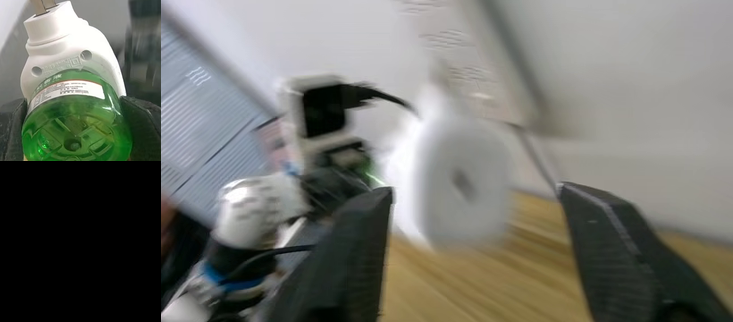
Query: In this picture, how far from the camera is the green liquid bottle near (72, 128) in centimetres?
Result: 8
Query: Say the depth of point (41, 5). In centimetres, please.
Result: 11
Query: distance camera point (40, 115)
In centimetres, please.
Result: 8
